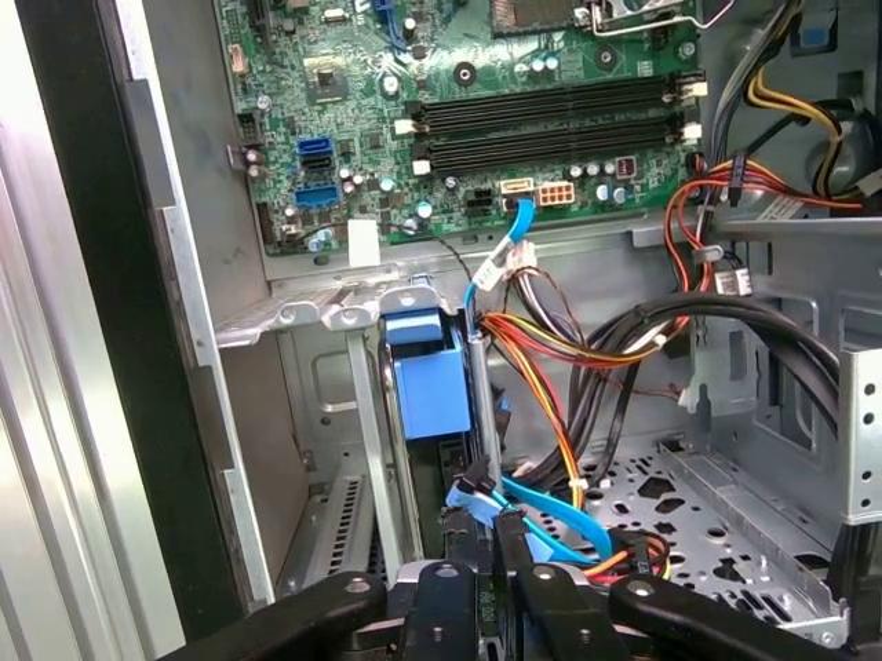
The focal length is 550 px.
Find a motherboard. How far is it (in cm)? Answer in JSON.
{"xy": [415, 116], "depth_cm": 27.7}
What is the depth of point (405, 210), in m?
0.301
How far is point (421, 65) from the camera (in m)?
0.288
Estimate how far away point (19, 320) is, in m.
0.317
